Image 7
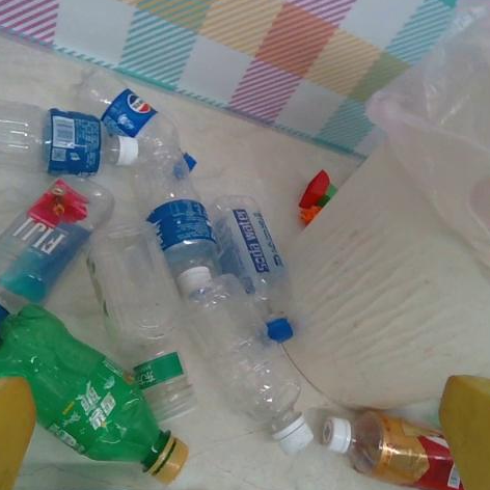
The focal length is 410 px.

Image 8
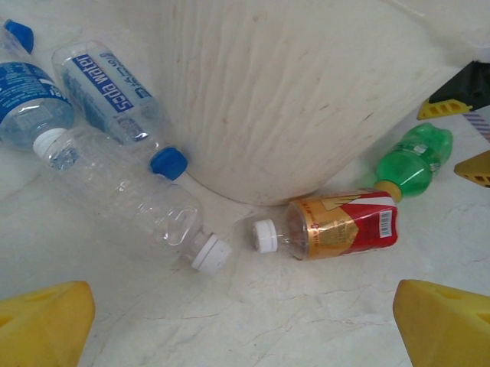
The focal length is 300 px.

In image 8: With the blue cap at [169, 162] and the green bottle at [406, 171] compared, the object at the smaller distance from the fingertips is the blue cap.
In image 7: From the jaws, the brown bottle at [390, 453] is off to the right as seen in the photo.
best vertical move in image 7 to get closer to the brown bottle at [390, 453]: down
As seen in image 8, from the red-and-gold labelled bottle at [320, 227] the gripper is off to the left.
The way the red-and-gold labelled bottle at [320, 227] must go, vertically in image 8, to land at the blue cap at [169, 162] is up.
